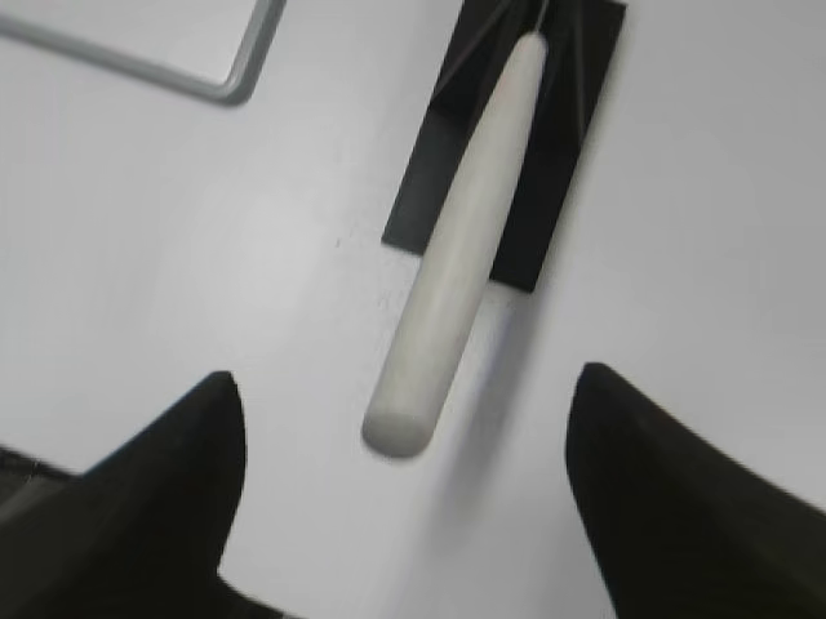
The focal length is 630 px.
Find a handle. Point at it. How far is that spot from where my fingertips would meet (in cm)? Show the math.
Where the fingertips would meet: pixel (409, 418), depth: about 12.1 cm
Handle: pixel (454, 271), depth: about 16.2 cm
Forward = object depth - fingertip depth = 16.2 - 12.1 = 4.1 cm
Right of the fingertips: about 1.1 cm
Down from the fingertips: about -2.9 cm
Straight-line distance = sqrt(forward^2 + right^2 + down^2) = sqrt(4.1^2 + 1.1^2 + (-2.9)^2) = 5.1 cm
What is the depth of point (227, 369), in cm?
30.8
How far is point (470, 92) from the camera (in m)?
0.289
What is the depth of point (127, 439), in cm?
30.6
